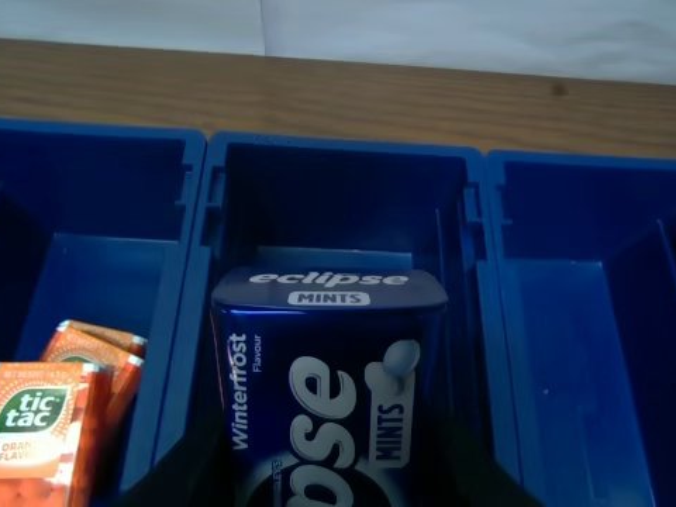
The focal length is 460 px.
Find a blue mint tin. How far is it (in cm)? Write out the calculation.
Pixel: (327, 373)
Edge pixels: (221, 387), (421, 387)
Span in pixels = 421 - 221 = 200 px
Physical span: about 3.1 cm
Depth = focal length * physical span / span in pixels = 460 * 3.1 / 200 = 7.1 cm
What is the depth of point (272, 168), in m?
0.180
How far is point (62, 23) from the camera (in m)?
0.278
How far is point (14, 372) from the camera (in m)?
0.159
